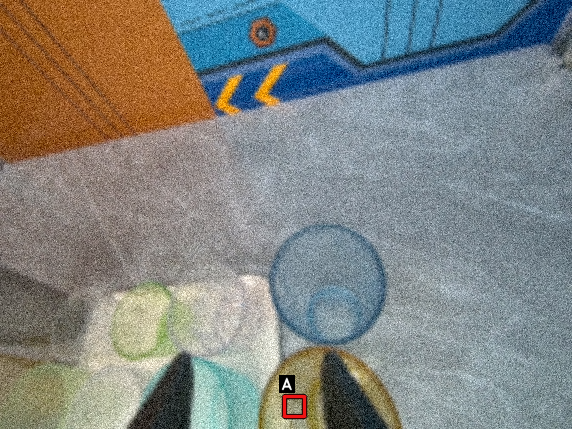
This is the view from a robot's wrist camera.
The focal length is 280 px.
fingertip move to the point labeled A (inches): 0.9 right; 4.0 down; 1.7 forward
